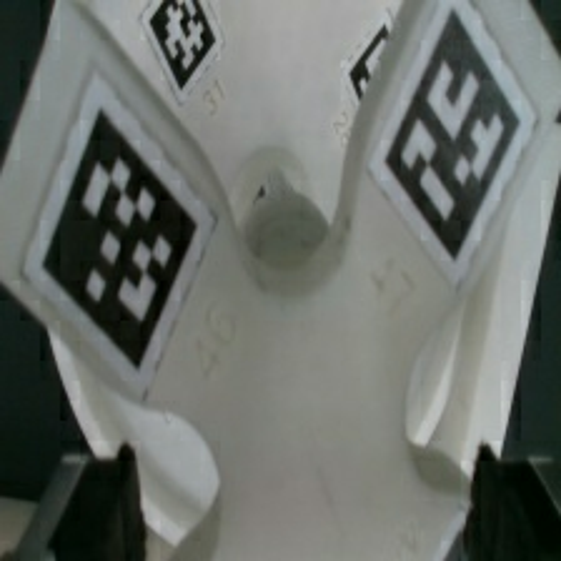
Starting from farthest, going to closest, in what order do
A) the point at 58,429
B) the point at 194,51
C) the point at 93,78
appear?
the point at 58,429 > the point at 194,51 > the point at 93,78

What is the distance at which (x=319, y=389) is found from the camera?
0.08 m

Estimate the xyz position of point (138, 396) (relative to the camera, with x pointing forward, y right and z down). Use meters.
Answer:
(0.076, -0.028, 0.013)

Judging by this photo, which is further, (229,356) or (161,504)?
(161,504)

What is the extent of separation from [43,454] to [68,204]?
0.17m

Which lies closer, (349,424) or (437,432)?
(349,424)

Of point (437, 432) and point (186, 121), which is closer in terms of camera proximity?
point (186, 121)

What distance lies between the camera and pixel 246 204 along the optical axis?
0.18 m

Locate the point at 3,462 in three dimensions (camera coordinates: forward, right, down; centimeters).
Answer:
(19.7, -14.0, 5.2)

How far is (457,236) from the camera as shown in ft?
0.26

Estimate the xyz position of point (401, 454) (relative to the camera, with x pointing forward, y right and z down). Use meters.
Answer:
(0.085, 0.025, 0.021)

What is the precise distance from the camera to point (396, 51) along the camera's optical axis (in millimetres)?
73

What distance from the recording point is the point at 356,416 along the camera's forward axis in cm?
8.2

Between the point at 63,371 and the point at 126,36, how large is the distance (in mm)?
90

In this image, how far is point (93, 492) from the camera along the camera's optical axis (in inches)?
2.81

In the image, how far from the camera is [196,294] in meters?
0.07

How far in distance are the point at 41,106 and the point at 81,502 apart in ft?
0.13

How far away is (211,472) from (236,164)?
9.2cm

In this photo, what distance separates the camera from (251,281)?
0.247 ft

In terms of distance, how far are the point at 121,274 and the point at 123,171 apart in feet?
0.04

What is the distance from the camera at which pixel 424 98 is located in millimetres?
73

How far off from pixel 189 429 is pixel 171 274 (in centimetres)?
14.0

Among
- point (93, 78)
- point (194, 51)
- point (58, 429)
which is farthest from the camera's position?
point (58, 429)
